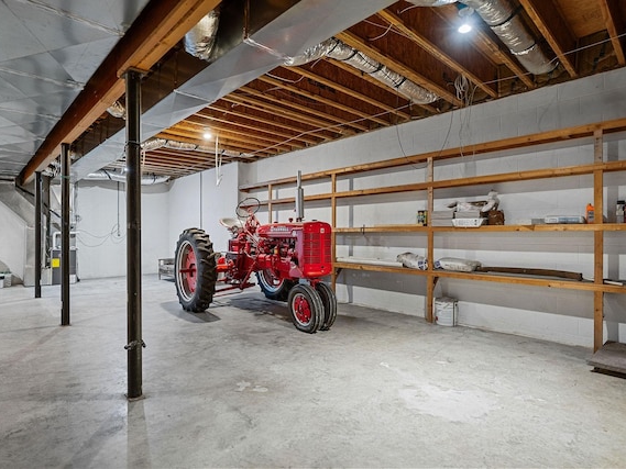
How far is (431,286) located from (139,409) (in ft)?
11.3

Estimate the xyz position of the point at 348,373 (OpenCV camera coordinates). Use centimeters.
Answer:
(28, 113, 284)

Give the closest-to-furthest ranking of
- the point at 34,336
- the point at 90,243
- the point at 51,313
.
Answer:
the point at 34,336
the point at 51,313
the point at 90,243

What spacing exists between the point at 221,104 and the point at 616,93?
423 centimetres

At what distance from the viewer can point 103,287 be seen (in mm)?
7370

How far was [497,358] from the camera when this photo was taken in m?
3.19

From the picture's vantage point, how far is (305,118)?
4.84 metres

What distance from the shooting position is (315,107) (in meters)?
4.63

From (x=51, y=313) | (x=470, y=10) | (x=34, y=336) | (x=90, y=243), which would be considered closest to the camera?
(x=470, y=10)

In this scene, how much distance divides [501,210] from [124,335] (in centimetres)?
448

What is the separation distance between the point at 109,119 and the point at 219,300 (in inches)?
121

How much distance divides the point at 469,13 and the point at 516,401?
2.69m

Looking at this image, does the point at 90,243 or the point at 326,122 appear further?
the point at 90,243

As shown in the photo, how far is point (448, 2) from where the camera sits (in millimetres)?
2102

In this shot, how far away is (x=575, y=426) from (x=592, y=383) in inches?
30.9

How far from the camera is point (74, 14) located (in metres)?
1.99

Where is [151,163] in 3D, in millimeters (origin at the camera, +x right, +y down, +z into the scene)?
(-3600, -1590, 7795)

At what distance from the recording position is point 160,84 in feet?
10.5

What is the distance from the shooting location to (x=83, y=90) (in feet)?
11.1

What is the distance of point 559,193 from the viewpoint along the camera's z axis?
3697 mm

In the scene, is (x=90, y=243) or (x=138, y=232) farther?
(x=90, y=243)

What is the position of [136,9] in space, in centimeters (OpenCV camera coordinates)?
(-102, -131, 203)

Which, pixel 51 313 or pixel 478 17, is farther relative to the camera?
pixel 51 313
